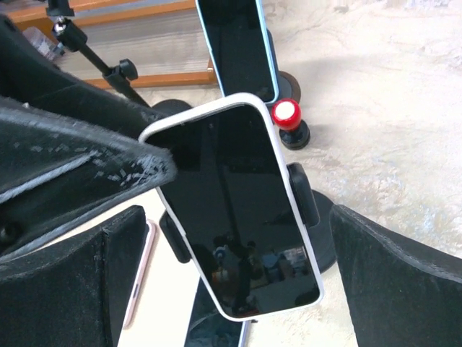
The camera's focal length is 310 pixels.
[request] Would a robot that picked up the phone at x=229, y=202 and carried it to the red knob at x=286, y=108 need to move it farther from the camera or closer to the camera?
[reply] farther
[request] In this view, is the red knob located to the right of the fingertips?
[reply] yep
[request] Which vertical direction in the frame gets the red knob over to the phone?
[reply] down
